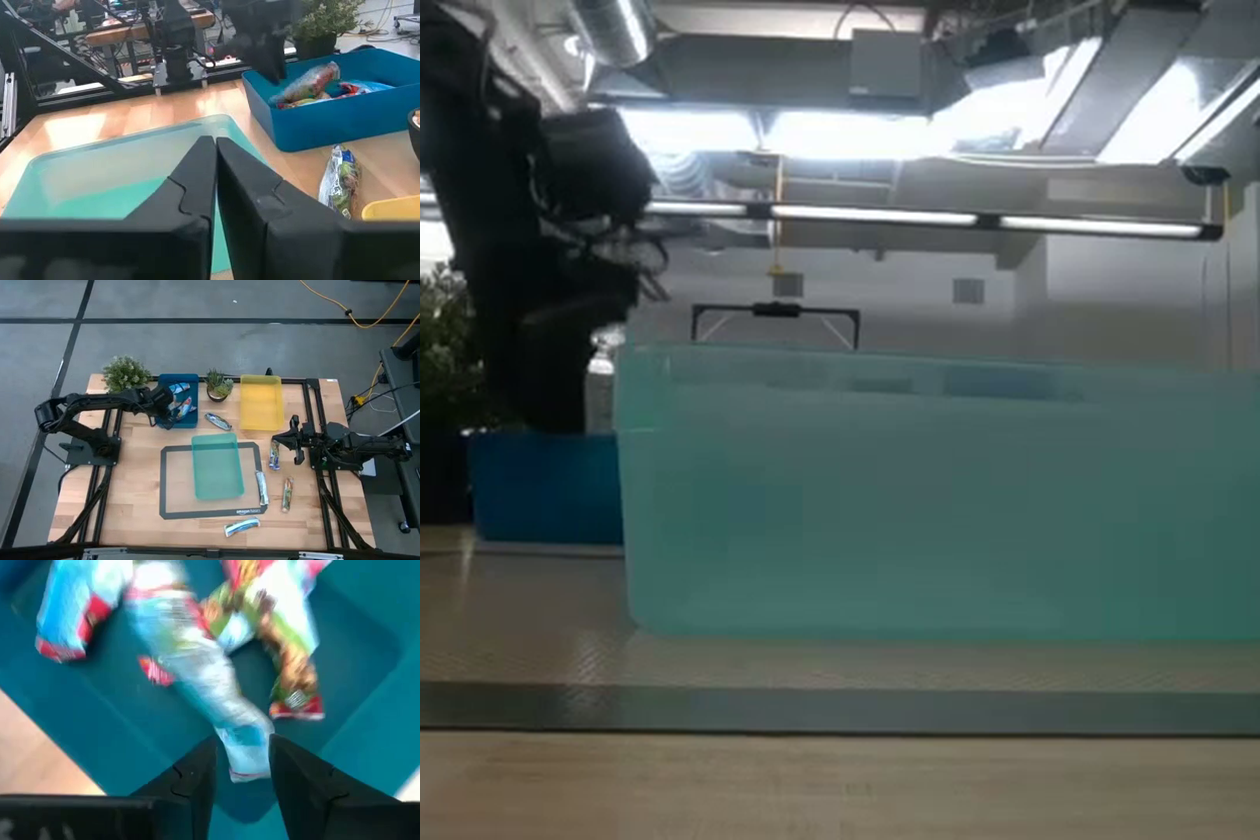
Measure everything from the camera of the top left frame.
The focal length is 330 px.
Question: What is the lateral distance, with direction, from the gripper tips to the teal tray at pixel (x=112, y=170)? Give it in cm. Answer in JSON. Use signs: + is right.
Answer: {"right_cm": -11.2}

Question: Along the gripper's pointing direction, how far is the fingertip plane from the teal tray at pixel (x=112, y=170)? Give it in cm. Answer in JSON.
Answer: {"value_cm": 27.7}

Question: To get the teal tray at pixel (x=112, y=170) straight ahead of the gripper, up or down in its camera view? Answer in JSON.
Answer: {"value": "down"}

